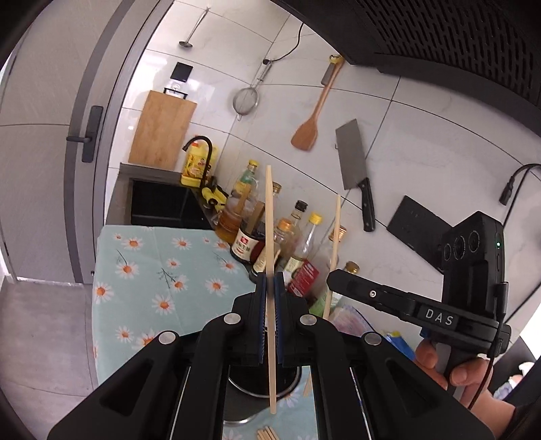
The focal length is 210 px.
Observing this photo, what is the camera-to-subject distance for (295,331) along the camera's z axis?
76mm

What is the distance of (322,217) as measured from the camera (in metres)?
0.558

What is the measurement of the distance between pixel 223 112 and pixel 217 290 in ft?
2.899

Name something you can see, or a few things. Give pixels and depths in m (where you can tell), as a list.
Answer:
- daisy-print cloth (152, 270): 0.438 m
- cleaver (355, 162): 0.471 m
- dark round holder (250, 389): 0.166 m
- pale wooden chopstick (269, 216)

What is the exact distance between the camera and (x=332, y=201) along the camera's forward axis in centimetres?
53.7

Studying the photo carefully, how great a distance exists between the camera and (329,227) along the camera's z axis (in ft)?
1.775

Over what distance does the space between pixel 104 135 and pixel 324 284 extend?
1.095m

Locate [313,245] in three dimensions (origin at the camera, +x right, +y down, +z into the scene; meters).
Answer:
(0.108, 0.049, 0.534)

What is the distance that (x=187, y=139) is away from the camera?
0.932 metres

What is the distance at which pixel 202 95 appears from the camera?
32.79 inches

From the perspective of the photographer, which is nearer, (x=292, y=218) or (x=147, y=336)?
(x=147, y=336)

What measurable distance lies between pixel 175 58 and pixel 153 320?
1026 millimetres

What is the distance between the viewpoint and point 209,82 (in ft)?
2.660

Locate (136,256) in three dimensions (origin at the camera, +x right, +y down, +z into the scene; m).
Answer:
(-0.346, 0.075, 0.450)

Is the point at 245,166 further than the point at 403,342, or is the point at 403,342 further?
the point at 245,166

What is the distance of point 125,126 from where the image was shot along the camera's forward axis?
0.714 meters

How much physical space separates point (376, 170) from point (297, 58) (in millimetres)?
633

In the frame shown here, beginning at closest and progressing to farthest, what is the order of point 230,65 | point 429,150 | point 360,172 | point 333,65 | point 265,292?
point 265,292 < point 429,150 < point 360,172 < point 333,65 < point 230,65
